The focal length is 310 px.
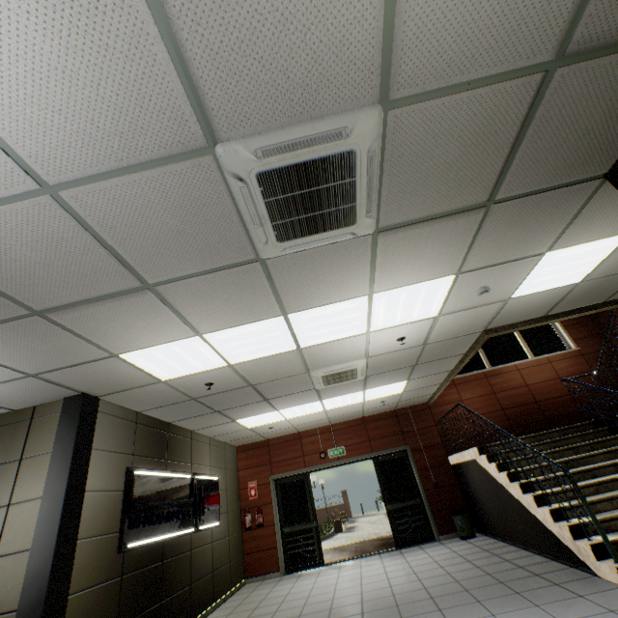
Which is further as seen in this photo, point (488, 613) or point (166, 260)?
point (488, 613)

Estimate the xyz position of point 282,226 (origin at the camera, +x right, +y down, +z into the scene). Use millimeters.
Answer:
(-199, -618, 2312)

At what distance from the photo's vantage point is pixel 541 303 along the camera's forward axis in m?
4.66

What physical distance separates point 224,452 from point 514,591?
6.76 meters

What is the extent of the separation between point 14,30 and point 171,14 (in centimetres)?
62

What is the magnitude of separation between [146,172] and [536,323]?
5844mm

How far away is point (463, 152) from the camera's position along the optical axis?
213 centimetres

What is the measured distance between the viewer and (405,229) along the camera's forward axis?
8.80 ft

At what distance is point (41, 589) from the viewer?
3.17m

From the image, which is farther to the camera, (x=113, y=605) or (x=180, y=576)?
(x=180, y=576)

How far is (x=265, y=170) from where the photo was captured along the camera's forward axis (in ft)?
6.25

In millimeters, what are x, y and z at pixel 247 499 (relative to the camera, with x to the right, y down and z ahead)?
(-1746, 5429, 8797)

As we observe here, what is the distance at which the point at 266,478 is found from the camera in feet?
29.5

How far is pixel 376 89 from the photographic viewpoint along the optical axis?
169 centimetres

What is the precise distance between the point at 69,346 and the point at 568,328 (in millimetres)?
12801

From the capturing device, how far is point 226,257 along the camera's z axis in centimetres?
255

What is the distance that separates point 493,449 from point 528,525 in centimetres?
140

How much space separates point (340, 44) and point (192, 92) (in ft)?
2.49

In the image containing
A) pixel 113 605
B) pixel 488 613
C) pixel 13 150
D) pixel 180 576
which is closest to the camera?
pixel 13 150

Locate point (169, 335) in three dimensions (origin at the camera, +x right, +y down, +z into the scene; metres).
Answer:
(-1.54, 0.29, 3.41)

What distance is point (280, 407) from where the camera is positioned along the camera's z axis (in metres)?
6.73

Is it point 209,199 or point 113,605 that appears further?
point 113,605

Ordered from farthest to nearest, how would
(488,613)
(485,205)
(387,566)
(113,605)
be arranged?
1. (387,566)
2. (113,605)
3. (488,613)
4. (485,205)
